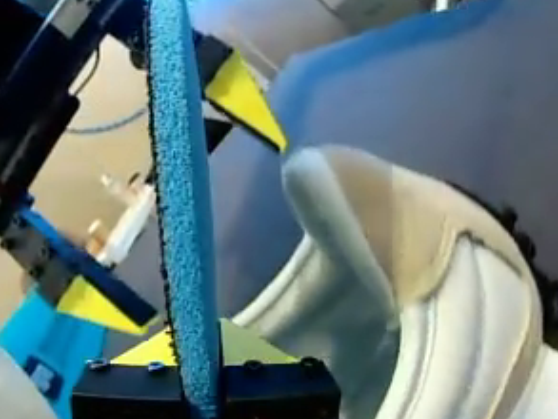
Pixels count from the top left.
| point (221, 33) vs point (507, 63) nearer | Point (507, 63). |
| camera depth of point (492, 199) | 7.9 inches. |
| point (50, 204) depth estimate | 83.3 inches. |
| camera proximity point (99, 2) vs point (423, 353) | Point (423, 353). |
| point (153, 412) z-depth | 2.6 inches. |
